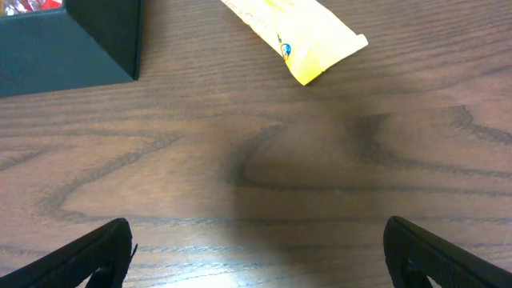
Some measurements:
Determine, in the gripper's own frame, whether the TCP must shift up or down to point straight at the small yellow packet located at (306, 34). up
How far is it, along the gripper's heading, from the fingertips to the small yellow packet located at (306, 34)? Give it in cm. 13.2 cm
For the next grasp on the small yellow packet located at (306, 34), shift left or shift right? right
